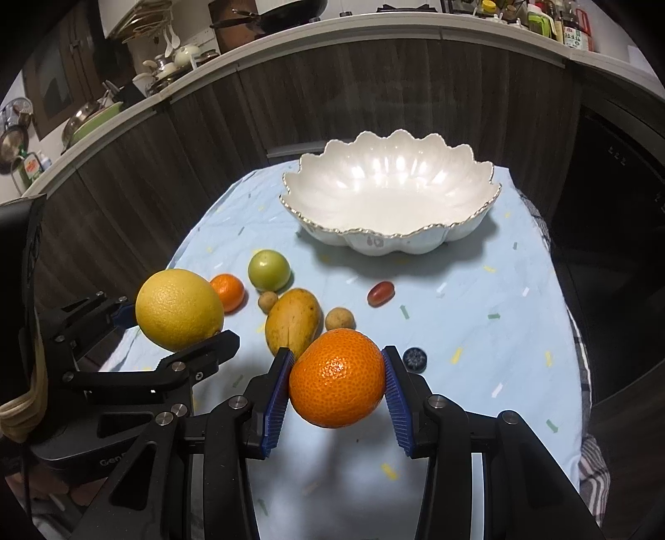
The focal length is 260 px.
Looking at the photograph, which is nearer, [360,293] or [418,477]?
[418,477]

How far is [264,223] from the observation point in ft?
1.24

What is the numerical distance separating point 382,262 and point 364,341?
0.635 ft

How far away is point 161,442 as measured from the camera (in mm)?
49

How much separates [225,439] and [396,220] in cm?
31.3

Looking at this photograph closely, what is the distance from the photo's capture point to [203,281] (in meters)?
0.14

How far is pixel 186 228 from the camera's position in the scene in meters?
0.93

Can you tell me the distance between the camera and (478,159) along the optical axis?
1.979 feet

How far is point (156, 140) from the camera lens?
26.21 inches

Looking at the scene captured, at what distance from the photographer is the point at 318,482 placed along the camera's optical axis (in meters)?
0.15

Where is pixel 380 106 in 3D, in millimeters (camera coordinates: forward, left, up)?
(573, -121, 494)

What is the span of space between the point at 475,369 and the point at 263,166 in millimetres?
903

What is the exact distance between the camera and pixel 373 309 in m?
0.25

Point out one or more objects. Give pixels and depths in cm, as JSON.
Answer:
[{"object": "blueberry", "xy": [415, 359], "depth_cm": 19.6}, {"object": "mango", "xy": [293, 322], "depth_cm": 22.0}, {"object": "green round fruit", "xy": [269, 270], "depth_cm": 26.5}]

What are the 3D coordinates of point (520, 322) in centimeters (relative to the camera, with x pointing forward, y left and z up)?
(19.8, -17.9, -3.6)

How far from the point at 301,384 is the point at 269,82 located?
0.82m

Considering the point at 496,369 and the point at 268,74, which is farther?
the point at 268,74

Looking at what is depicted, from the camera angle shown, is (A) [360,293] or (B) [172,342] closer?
(B) [172,342]
